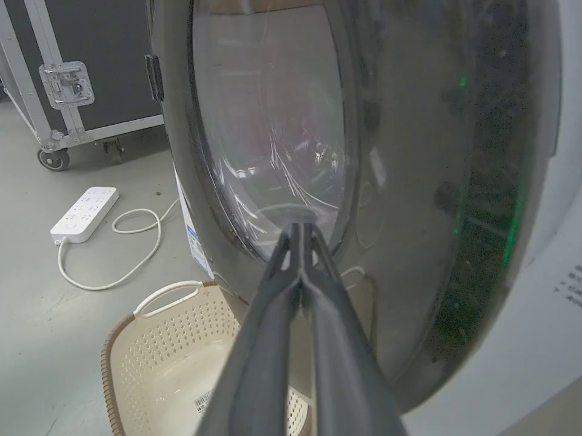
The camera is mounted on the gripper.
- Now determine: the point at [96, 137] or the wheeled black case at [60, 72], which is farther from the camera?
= point at [96, 137]
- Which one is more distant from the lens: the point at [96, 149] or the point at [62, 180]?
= point at [96, 149]
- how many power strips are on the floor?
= there's one power strip on the floor.
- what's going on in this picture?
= a gripper is in front of an open, round washer-style door, with a cream laundry basket, a white power strip and a dark case on the grey floor nearby.
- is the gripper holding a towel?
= no, there's no towel in the gripper.
